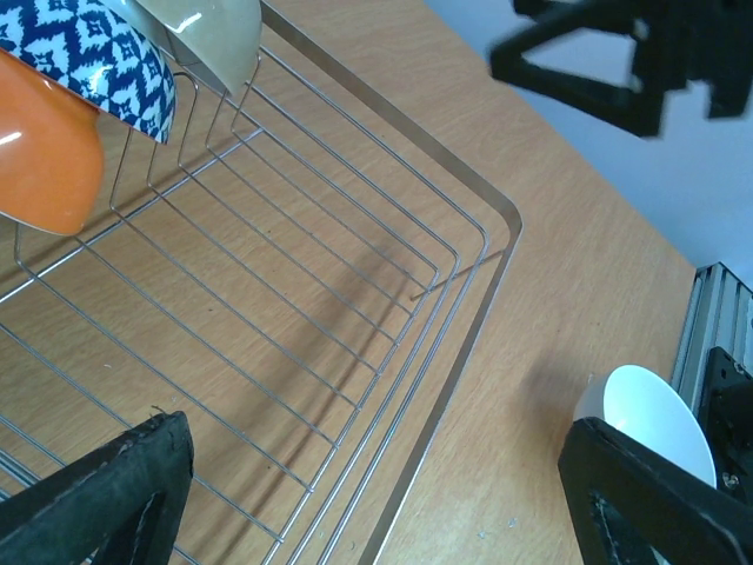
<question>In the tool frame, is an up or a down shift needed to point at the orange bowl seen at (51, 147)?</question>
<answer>It's up.</answer>
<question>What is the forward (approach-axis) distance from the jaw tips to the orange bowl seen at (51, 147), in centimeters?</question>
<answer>The orange bowl seen at (51, 147): 13.2 centimeters.</answer>
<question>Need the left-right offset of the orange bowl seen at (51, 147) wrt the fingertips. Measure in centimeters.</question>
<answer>Estimate: 14.4 centimeters left.</answer>
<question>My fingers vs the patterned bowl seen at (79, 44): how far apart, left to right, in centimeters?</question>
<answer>From here, 13.2 centimeters left.</answer>
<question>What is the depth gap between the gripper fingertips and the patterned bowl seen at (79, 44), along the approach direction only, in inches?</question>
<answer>About 6.0 inches along the axis.</answer>
